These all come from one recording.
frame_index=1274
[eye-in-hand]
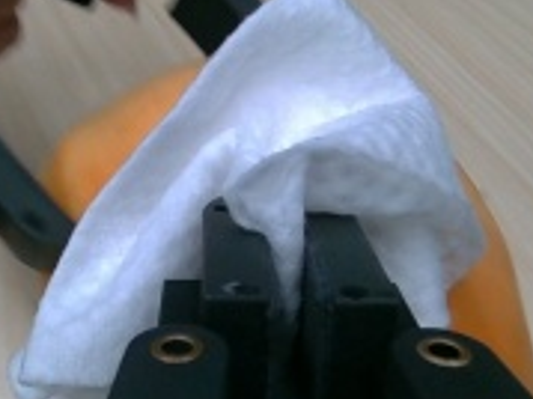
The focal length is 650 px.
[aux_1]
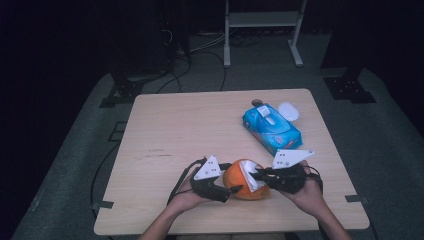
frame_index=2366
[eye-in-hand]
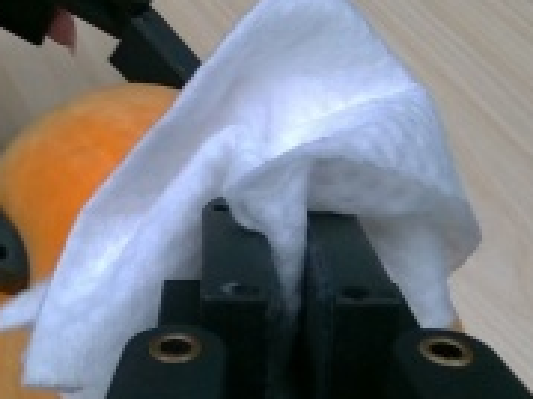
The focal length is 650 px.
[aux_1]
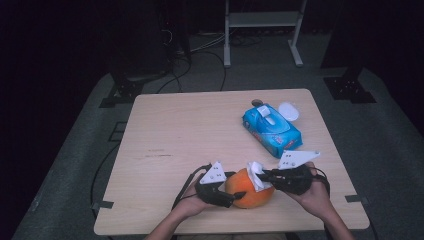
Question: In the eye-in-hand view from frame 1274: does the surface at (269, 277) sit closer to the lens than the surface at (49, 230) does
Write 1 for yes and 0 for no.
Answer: 1

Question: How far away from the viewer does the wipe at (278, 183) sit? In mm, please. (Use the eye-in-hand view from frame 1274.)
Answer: 87 millimeters

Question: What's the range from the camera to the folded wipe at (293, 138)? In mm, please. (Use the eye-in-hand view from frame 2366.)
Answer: 97 millimeters

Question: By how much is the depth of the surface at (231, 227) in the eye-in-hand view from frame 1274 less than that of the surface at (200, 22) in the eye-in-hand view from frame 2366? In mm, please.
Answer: 242 millimeters

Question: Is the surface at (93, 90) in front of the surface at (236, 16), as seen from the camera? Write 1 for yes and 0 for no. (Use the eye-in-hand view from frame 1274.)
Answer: 0

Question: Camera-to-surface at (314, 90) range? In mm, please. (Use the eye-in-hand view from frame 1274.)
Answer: 90 millimeters

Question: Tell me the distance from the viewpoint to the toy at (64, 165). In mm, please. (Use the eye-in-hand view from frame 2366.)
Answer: 116 millimeters

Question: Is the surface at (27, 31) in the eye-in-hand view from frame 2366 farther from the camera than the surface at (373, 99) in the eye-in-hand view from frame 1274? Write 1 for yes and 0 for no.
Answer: 1

